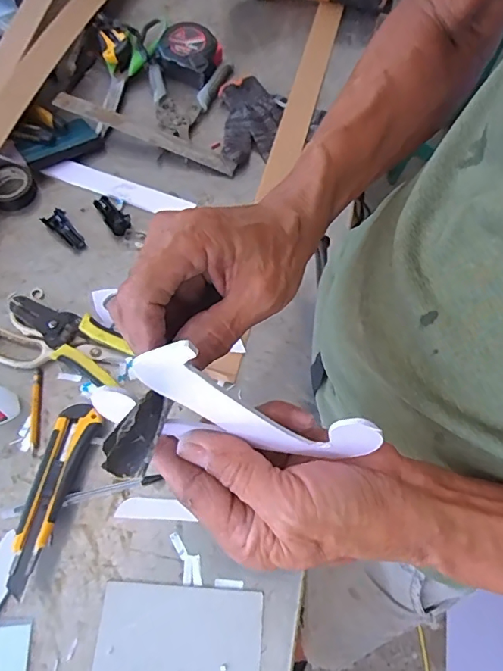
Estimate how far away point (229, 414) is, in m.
0.219
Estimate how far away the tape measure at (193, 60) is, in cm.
67.8
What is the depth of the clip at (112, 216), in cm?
58.0
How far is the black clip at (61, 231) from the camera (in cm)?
57.4
